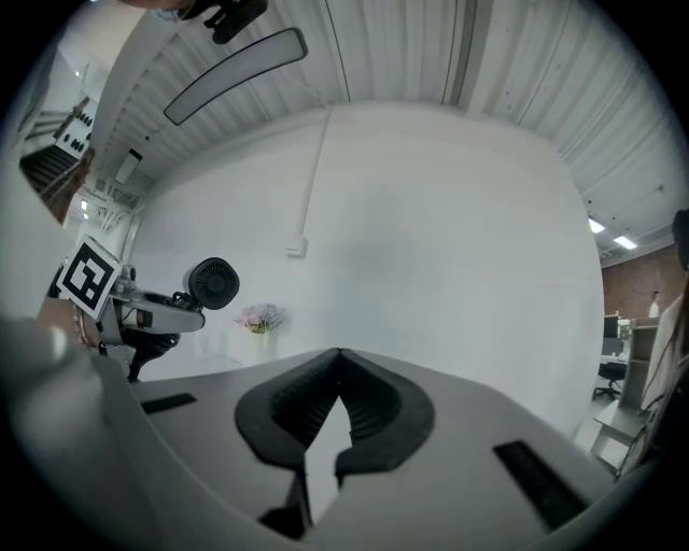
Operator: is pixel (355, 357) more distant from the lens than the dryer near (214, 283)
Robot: no
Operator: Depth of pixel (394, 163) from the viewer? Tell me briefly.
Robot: Relative to the camera, pixel (394, 163) sits at a depth of 72.5 centimetres.
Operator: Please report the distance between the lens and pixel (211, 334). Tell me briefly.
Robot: Looking through the camera, pixel (211, 334) is about 71.5 centimetres away.
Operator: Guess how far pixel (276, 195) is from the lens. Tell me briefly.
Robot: Seen from the camera, pixel (276, 195) lies at a depth of 81.1 centimetres.
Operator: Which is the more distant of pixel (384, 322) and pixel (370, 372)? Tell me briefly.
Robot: Of pixel (384, 322) and pixel (370, 372), the one sitting further away is pixel (384, 322).
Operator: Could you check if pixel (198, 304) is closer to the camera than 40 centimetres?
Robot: yes
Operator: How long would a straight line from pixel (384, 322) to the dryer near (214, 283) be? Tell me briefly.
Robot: Pixel (384, 322) and the dryer near (214, 283) are 54.8 centimetres apart.
